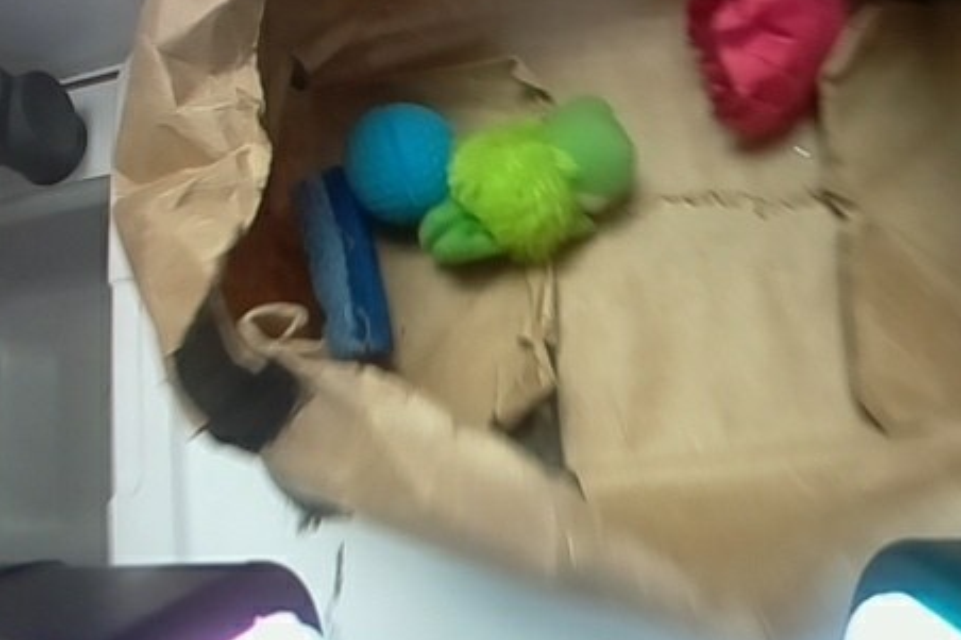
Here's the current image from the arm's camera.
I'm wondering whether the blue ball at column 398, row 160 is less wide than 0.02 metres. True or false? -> false
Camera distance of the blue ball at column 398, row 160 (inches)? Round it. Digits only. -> 9
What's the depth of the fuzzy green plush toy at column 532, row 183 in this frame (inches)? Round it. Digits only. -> 9
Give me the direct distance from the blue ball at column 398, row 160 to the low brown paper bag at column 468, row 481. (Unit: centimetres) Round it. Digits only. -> 14
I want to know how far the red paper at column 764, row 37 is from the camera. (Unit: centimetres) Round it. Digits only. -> 22
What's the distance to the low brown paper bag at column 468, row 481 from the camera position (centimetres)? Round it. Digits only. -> 12
